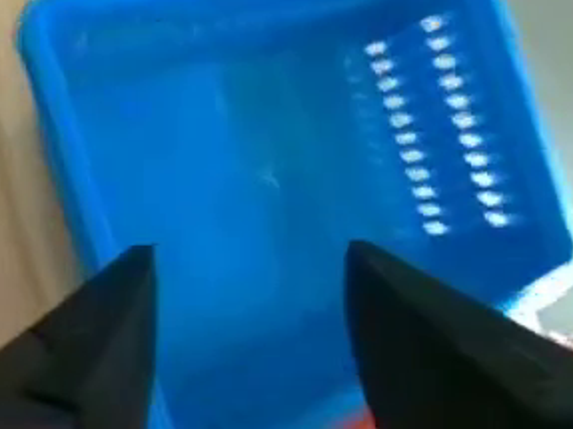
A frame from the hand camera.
How far off is pixel (x=124, y=50) from whoever took this picture? Roughly is fine. Spell it out.
Twenty-one centimetres
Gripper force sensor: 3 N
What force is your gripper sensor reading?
My gripper force sensor reads 3 N.
What's the camera depth reading for pixel (x=256, y=202)? Roughly is fine. Spell it out.
Twenty-six centimetres
quick q: the blue basket at (x=284, y=178) under 13 centimetres from the cam? Answer yes or no.
No
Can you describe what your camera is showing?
A blurry close-up looks down into an empty-looking blue plastic container with rows of small slots on one side, with dark gripper fingers in the lower corners.
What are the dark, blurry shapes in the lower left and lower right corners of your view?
They are the fingers of my gripper.
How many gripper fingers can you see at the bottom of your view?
Two fingers
Which has more distance from the camera: pixel (x=474, y=172) or pixel (x=562, y=90)?
Pixel (x=562, y=90)
